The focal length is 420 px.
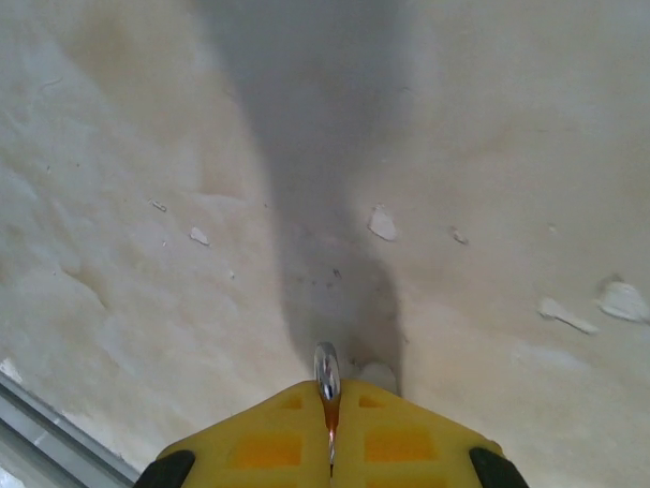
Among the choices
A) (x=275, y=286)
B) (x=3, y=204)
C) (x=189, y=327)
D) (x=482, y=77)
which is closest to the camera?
(x=482, y=77)

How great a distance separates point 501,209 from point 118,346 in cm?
14.1

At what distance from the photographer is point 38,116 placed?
13.6 centimetres

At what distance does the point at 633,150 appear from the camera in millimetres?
69

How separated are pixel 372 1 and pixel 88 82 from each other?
0.09m

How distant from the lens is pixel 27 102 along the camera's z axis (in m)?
0.14

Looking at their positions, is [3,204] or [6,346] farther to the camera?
[6,346]

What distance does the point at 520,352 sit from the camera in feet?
0.29

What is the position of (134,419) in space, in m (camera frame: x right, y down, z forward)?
(-0.076, 0.070, 0.166)

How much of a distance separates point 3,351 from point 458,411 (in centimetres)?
21.4

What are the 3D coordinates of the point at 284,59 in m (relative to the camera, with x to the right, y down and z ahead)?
(-0.009, -0.040, 0.092)

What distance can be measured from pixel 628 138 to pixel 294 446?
0.07 metres

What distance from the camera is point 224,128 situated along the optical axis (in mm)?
104

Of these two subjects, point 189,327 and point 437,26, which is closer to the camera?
point 437,26

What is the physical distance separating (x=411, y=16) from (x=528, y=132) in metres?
0.03

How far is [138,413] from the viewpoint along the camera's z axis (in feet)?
0.54

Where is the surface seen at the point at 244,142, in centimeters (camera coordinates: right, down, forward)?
(-2.0, -2.5, 10.3)

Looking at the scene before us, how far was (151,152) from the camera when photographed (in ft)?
0.39

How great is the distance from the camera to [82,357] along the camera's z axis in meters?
0.17

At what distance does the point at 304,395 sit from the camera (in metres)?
0.08

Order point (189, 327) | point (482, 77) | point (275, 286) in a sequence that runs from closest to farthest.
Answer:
point (482, 77)
point (275, 286)
point (189, 327)

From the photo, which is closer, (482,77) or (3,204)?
(482,77)
